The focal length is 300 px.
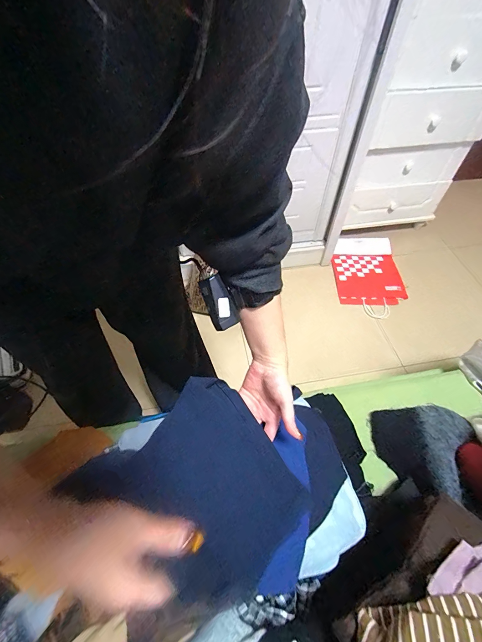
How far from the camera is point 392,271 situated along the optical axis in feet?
4.58

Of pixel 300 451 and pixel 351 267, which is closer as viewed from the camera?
pixel 300 451

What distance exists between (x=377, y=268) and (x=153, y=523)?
1.43 m

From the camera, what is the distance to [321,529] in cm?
42.3

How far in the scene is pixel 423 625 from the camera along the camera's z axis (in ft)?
0.95

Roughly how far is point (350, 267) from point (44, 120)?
132.1 centimetres

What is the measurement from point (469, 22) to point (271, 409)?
132.6 centimetres

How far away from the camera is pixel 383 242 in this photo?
148.8 centimetres

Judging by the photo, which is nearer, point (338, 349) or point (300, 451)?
point (300, 451)

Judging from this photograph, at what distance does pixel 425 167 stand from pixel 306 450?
1379 mm

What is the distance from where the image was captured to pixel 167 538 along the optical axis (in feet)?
0.75

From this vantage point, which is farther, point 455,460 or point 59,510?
point 455,460

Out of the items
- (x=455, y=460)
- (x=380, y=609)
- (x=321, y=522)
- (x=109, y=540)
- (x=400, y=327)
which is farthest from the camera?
(x=400, y=327)

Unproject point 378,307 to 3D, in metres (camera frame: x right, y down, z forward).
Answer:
(0.593, -0.060, 1.299)

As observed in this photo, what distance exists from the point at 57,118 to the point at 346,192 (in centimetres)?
108.1

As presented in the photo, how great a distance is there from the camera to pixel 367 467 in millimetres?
558

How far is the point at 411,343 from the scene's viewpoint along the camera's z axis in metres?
1.27

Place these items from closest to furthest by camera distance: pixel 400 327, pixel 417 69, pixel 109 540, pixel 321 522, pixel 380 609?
1. pixel 109 540
2. pixel 380 609
3. pixel 321 522
4. pixel 417 69
5. pixel 400 327

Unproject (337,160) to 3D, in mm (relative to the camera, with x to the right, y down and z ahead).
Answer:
(359, -596, 1118)

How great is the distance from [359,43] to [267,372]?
1.01m

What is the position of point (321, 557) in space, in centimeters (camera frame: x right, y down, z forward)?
(11.2, 32.9, 41.7)

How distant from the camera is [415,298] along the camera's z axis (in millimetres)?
1451

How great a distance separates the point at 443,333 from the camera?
4.186 feet
